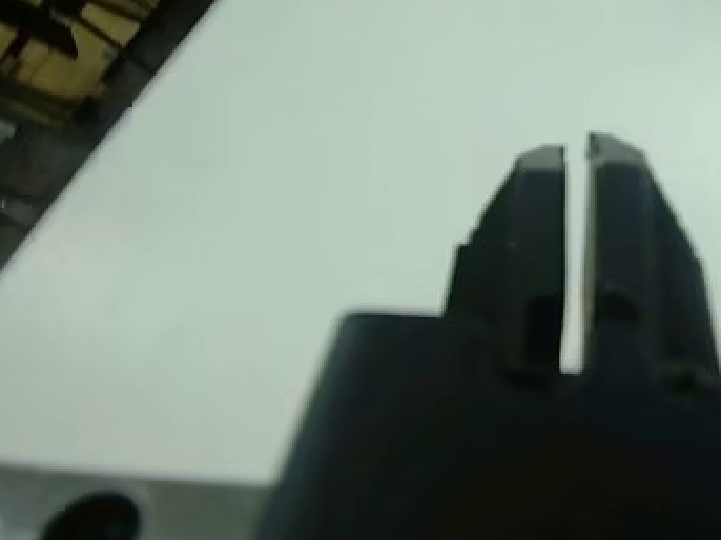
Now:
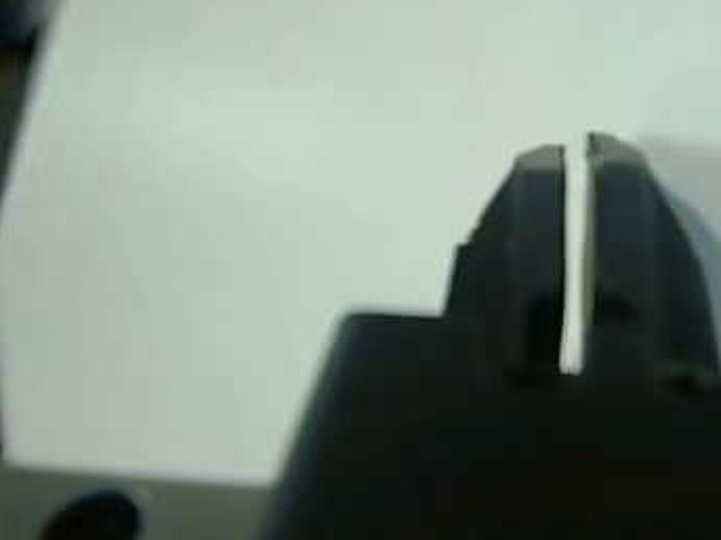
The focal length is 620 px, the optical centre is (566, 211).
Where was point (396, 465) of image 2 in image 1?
on the gripper
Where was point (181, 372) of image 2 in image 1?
out of view
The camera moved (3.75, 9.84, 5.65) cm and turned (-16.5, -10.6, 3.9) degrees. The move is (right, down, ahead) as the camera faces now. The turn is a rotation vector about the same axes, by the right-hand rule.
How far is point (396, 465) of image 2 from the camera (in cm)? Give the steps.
Match in image 1: it moves with the camera, so can't triangulate
Depth ≈ 4.5 cm
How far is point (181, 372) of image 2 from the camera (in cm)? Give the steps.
Match in image 1: out of view, so can't triangulate
Depth ≈ 24.7 cm
